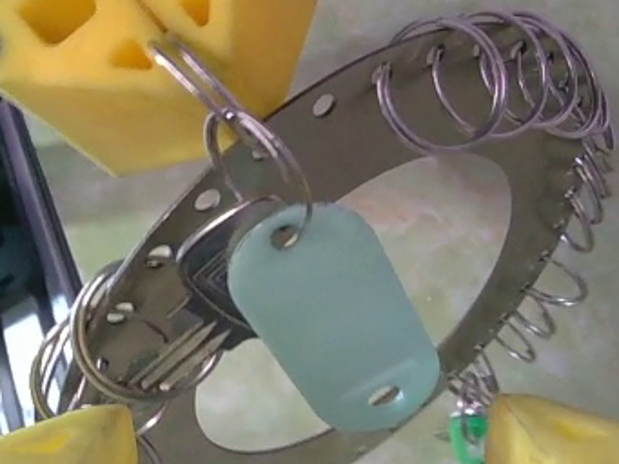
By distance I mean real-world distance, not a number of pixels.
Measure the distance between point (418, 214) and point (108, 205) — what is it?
0.184 m

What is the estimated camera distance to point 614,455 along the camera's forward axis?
7.5 centimetres

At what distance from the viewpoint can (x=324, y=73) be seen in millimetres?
420

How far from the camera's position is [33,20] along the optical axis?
10.3cm

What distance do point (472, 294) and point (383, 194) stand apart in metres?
0.071

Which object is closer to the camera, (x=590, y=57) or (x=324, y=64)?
(x=590, y=57)

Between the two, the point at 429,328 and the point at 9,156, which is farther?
the point at 9,156

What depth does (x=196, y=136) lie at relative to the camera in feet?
0.346

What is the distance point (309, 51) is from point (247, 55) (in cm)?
34.3

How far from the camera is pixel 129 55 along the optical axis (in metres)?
0.099

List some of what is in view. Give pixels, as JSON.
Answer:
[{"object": "teal key", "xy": [329, 321]}, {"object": "keyring", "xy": [345, 113]}]

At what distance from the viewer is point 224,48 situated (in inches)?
3.77

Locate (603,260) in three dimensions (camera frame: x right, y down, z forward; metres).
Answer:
(0.127, 0.012, 0.309)

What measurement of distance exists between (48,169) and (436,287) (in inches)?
10.35

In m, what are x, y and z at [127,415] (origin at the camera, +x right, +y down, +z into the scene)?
(-0.023, 0.023, 0.093)

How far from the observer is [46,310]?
0.388 meters

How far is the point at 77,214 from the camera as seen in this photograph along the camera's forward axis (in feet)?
1.371
